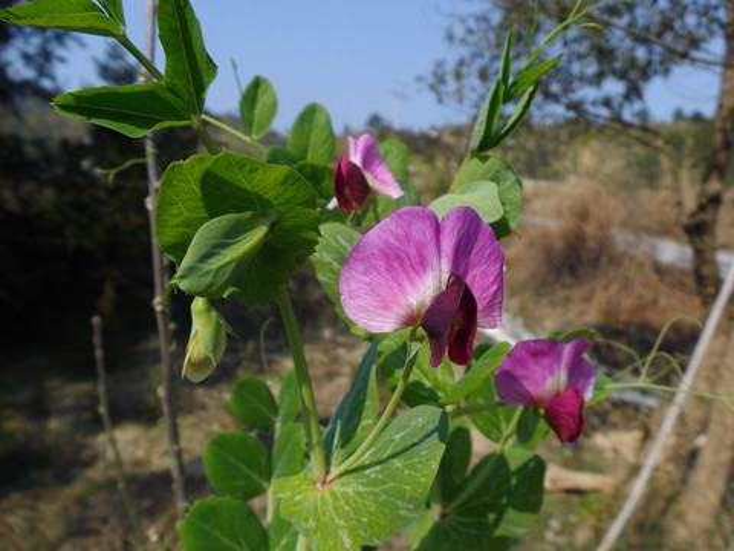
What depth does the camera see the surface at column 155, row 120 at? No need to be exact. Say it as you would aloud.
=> One hundred twenty-eight millimetres
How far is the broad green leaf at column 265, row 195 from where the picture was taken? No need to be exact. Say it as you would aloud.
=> One hundred sixteen millimetres
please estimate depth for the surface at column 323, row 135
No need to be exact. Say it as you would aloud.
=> One hundred eighty-five millimetres
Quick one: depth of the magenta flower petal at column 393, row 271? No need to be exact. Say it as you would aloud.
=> One hundred nineteen millimetres
